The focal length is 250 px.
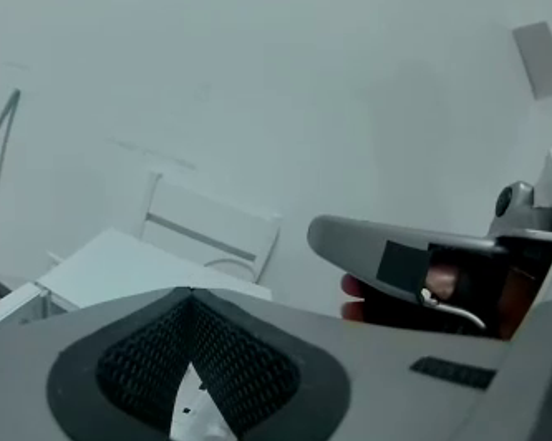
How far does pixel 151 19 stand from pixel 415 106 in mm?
716

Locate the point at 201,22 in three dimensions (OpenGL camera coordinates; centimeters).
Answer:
(-15.0, 47.7, -46.8)

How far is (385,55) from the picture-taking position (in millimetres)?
559

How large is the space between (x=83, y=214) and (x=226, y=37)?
0.65 m

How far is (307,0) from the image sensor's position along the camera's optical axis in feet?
1.60

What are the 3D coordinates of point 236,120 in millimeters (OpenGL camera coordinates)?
(-86, 238, -565)

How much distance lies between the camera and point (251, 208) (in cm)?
62.7

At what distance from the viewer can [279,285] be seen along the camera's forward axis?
725 mm

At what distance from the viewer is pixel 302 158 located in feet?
2.02

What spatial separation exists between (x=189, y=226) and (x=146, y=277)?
7.32 inches

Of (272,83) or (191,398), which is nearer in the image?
(191,398)

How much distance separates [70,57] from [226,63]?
1.499 ft

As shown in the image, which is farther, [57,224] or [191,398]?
[57,224]

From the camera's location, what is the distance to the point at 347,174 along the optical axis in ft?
2.11

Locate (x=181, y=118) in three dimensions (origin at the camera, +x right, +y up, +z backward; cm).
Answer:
(-22.1, 24.8, -54.4)

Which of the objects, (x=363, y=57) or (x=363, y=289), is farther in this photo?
(x=363, y=57)

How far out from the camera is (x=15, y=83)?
41.5cm

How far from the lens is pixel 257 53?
518 mm

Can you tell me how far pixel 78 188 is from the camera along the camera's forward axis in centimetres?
56.6

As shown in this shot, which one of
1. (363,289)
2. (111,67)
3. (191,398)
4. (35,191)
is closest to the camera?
(363,289)

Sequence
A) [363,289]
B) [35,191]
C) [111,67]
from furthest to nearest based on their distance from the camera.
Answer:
[35,191]
[111,67]
[363,289]

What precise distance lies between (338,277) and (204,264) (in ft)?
1.21

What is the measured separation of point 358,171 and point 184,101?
46.7 cm
